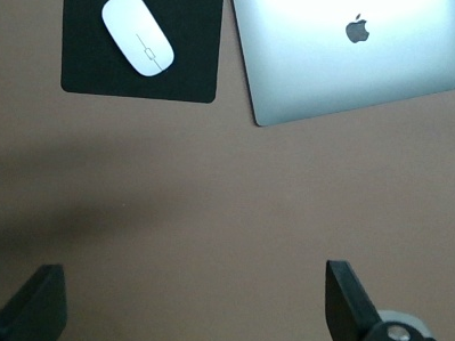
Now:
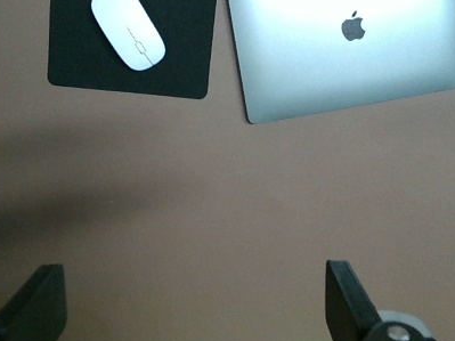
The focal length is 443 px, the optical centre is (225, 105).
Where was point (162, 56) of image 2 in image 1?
[171, 62]
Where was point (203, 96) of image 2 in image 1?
[211, 100]
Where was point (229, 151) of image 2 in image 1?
[238, 153]
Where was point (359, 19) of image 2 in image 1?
[363, 22]
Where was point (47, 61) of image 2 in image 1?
[60, 68]
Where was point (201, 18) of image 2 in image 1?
[208, 24]
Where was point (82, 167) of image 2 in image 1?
[95, 171]
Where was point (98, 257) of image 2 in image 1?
[112, 259]
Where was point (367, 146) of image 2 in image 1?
[375, 147]
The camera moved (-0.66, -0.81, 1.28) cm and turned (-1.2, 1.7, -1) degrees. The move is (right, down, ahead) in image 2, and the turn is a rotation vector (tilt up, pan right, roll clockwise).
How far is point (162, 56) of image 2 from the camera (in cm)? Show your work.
Match in image 1: (171, 62)
Lens distortion: small
With the camera's turn undone = (171, 62) rotated by (1.2, -1.7, 1) degrees = (158, 51)
Shift in y = 51 − 56 = -5 px, too small to triangulate
Depth ≈ 56.0 cm
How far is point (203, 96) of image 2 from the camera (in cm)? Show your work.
Match in image 1: (211, 100)
Lens distortion: small
With the camera's turn undone = (211, 100) rotated by (1.2, -1.7, 1) degrees = (198, 90)
Shift in y = 90 − 96 = -6 px, too small to triangulate
Depth ≈ 58.1 cm
